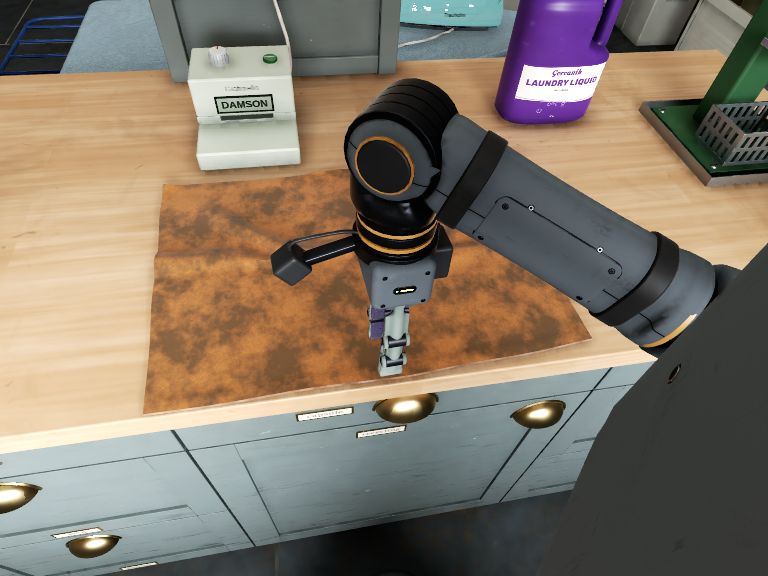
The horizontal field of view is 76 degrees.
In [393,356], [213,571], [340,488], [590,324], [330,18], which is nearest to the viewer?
[393,356]

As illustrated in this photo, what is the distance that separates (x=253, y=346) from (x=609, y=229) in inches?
15.32

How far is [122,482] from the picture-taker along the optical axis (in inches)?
28.65

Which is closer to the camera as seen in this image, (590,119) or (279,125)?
(279,125)

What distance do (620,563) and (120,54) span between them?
3.943ft

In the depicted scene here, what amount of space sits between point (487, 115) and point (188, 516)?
2.942 ft

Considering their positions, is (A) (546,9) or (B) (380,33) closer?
(A) (546,9)

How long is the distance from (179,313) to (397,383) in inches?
10.47

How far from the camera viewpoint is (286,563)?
122.0 centimetres

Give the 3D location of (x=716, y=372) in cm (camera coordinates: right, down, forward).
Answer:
(5.2, 1.3, 7.7)

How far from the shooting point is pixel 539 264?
327 mm

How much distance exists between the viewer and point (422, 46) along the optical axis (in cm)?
108.7

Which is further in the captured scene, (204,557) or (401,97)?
(204,557)

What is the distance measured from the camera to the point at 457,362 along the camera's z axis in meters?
0.549

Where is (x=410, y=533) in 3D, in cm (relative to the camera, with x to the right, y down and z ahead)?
(6.9, 63.8, 127.7)

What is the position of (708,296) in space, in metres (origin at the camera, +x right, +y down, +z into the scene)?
(0.200, 0.005, 0.303)

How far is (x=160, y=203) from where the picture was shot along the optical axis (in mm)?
690

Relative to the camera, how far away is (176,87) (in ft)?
2.875

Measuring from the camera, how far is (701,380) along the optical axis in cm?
8.2

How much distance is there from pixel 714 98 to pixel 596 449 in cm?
92.3

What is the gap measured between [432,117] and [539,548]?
50.97 inches

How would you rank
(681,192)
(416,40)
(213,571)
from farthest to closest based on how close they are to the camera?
(213,571) → (416,40) → (681,192)

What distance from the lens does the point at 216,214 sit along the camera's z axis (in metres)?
0.669
